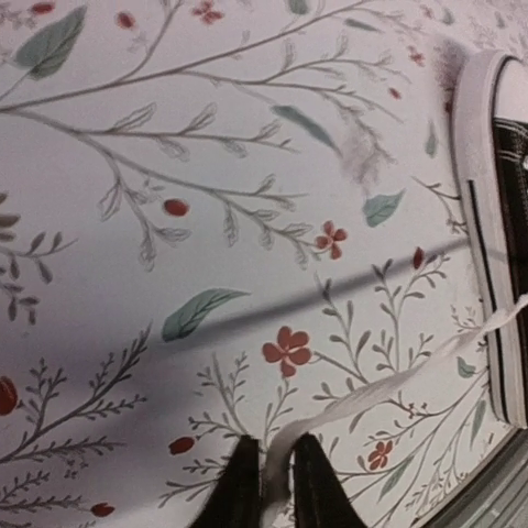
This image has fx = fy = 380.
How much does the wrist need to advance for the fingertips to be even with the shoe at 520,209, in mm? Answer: 116 mm
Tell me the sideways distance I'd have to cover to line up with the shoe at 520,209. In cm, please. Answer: 13.9 cm right
